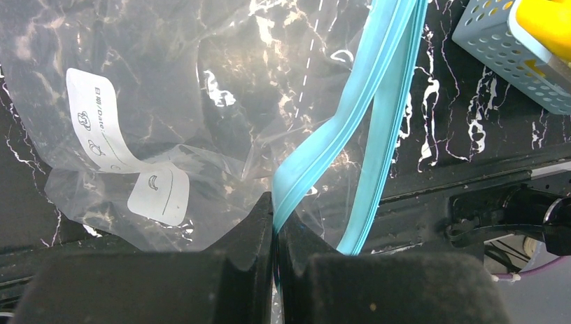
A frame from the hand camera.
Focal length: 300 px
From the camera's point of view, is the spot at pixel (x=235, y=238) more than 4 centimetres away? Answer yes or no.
yes
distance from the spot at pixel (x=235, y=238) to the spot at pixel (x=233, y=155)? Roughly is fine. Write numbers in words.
twenty-three centimetres
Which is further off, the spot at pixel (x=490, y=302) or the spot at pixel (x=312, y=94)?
the spot at pixel (x=312, y=94)
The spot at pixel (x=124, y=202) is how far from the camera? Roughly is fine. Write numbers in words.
thirty centimetres
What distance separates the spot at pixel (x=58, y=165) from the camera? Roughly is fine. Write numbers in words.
twenty-eight centimetres
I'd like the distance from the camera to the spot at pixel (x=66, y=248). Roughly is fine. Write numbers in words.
twenty-nine centimetres
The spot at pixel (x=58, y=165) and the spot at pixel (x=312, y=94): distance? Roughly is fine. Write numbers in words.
twenty-six centimetres
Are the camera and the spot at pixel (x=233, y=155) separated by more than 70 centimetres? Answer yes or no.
no
